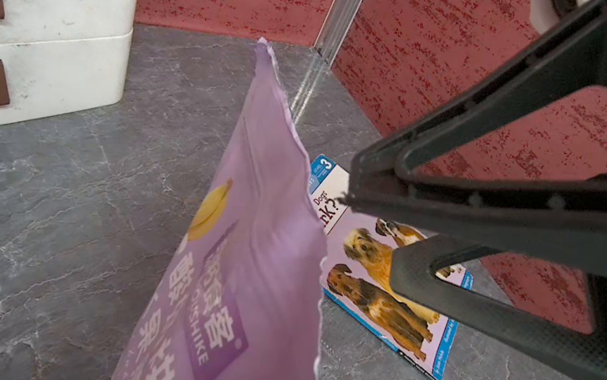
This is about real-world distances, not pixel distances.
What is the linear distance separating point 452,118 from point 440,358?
0.364 metres

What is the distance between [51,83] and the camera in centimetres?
39.8

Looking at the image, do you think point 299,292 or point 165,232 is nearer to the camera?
point 299,292

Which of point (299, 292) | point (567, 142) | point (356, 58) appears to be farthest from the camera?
point (356, 58)

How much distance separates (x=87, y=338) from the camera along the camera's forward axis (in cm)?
29.9

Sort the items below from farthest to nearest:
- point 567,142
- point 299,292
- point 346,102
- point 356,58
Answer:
point 356,58, point 346,102, point 567,142, point 299,292

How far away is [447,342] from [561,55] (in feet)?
1.263

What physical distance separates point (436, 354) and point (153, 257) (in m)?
0.285

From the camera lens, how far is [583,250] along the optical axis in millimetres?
80

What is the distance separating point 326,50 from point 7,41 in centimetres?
56.3

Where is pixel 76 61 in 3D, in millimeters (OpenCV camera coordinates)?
(-209, -110, 403)

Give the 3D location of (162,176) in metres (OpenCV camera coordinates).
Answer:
(-0.141, -0.011, 0.430)

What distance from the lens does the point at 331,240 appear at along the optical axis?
45.8cm

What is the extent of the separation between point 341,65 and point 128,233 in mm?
571

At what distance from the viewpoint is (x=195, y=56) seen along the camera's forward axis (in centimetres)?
59.8

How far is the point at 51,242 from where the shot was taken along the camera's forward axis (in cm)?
33.7

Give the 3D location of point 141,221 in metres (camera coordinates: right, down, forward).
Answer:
(-0.145, 0.028, 0.384)

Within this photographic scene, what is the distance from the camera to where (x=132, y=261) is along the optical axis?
354mm

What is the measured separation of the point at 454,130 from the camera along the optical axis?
112 millimetres

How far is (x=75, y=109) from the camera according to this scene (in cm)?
43.7

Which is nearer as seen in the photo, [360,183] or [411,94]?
[360,183]

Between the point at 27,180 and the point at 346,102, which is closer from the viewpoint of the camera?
the point at 27,180

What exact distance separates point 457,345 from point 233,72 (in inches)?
17.21
